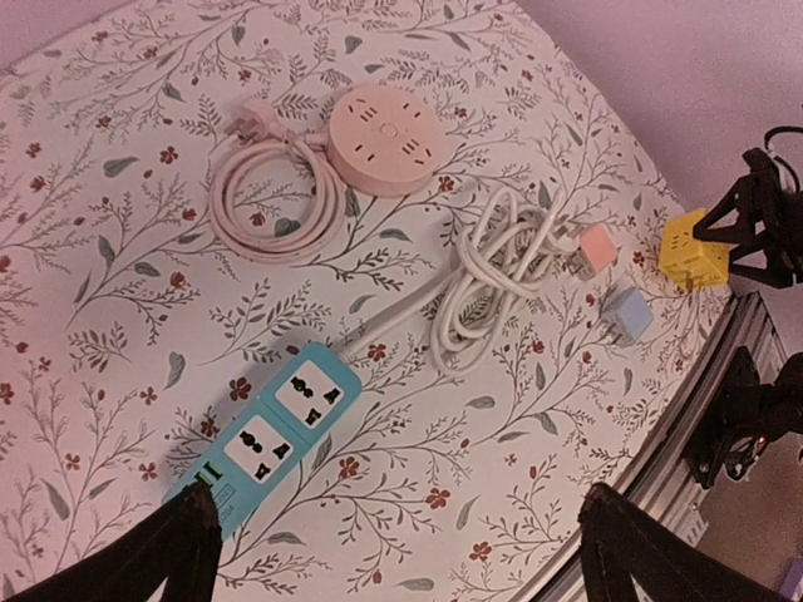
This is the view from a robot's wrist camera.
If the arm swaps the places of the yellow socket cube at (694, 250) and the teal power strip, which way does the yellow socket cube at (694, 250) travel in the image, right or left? Left
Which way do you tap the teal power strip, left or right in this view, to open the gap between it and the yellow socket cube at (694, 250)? Left
